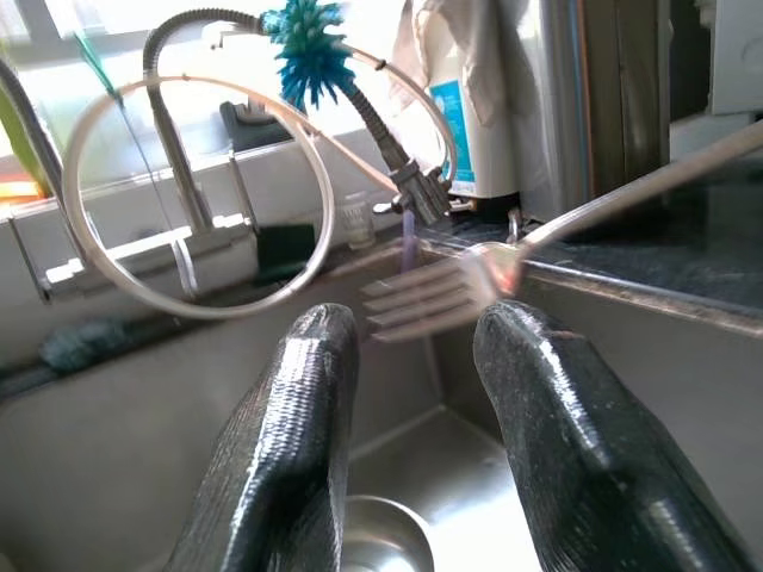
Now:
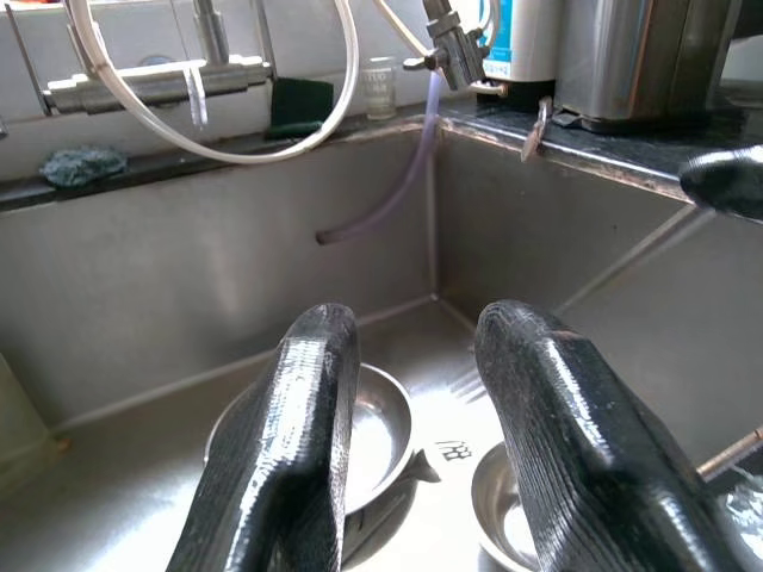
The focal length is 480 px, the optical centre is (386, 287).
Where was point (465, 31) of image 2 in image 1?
[425, 174]
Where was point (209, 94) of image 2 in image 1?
[196, 257]
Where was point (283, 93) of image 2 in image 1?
[266, 243]
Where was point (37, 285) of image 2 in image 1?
[39, 470]
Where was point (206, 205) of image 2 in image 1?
[203, 360]
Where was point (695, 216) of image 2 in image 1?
[676, 324]
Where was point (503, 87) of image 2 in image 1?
[472, 203]
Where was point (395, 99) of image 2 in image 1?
[373, 226]
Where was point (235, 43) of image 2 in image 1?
[217, 206]
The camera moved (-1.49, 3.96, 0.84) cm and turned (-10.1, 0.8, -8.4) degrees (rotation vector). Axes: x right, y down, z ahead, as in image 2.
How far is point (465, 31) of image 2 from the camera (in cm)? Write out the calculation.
Same point in image 1: (425, 174)
Lens distortion: small
With the camera's turn undone = (425, 174) rotated by (10.1, -0.8, 8.4) degrees = (444, 87)
Disparity in y = 87 - 31 = 56 px
Pixels from centre = 87 - 287 = -200 px
Depth = (focal length * move down - pixels from centre * move ahead) / disparity = (480 * 3.96 - (-200) * 0.84) / 56 = (1900.8 - (-168)) / 56 = 2068.8 / 56 = 36.9 cm
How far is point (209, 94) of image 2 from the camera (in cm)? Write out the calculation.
Same point in image 1: (196, 257)
Lens distortion: small
With the camera's turn undone = (196, 257) rotated by (10.1, -0.8, 8.4) degrees = (195, 141)
Disparity in y = 141 - 94 = 47 px
Pixels from centre = 141 - 287 = -146 px
Depth = (focal length * move down - pixels from centre * move ahead) / disparity = (480 * 3.96 - (-146) * 0.84) / 47 = (1900.8 - (-122.64)) / 47 = 2023.44 / 47 = 43.1 cm
